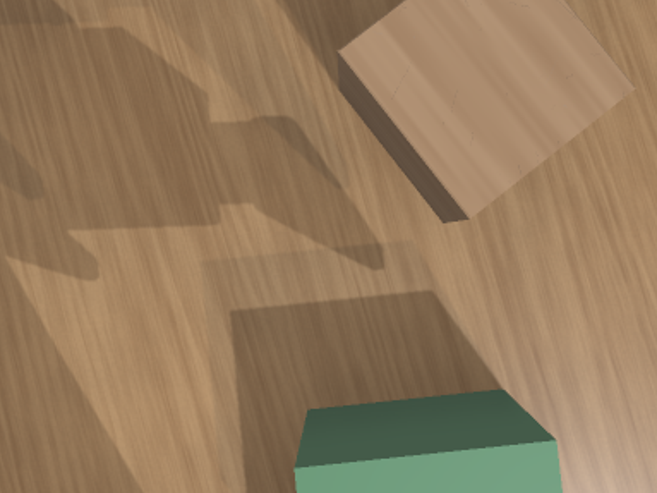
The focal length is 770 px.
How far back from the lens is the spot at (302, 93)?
around 8.0 inches
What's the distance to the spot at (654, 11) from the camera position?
around 7.9 inches
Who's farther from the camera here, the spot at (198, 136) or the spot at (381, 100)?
the spot at (198, 136)
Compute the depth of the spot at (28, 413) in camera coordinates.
around 8.1 inches
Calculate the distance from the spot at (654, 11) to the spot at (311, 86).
around 3.7 inches
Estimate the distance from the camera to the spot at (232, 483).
around 8.1 inches
